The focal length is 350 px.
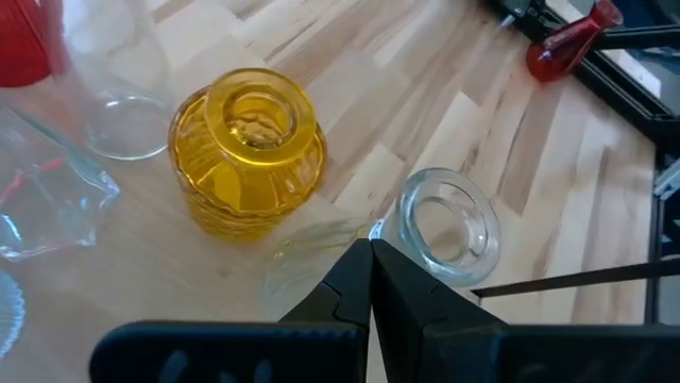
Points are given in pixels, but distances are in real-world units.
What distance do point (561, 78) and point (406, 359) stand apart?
21.53 inches

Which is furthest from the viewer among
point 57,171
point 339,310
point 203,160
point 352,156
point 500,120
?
point 500,120

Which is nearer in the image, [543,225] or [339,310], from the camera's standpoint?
[339,310]

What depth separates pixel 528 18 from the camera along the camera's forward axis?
50.5cm

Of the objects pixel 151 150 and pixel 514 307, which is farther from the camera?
pixel 514 307

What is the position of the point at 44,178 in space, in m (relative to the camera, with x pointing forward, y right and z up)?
(0.190, -0.166, 0.009)

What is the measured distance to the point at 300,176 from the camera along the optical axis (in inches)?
5.87

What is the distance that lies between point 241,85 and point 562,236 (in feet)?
1.281

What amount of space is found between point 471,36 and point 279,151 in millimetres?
436

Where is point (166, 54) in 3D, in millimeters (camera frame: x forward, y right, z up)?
(296, -152, 121)

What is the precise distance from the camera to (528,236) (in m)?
0.367

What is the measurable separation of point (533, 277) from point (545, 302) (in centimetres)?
2.6

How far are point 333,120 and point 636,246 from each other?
1.357ft

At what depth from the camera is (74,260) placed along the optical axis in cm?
18.1

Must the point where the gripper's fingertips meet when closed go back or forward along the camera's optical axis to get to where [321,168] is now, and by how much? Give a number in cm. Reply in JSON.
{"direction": "forward", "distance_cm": 5.6}

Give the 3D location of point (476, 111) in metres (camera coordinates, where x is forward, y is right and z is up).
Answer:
(0.414, 0.162, 0.101)

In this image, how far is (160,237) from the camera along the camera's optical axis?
0.657 ft

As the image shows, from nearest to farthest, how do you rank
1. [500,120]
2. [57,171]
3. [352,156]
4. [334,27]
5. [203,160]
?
[203,160] → [57,171] → [352,156] → [334,27] → [500,120]

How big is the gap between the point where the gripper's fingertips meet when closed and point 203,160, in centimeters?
7.9

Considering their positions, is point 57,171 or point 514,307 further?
point 514,307

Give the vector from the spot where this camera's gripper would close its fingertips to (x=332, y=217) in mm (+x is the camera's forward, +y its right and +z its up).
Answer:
(185, -19, 0)

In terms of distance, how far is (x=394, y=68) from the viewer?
391 millimetres

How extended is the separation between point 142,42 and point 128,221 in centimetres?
18.1

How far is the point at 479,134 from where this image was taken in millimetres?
400

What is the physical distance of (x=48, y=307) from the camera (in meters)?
0.170

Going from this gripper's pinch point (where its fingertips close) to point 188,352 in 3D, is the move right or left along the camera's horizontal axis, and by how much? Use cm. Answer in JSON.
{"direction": "left", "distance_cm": 2.6}

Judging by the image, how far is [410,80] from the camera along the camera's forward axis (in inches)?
15.46
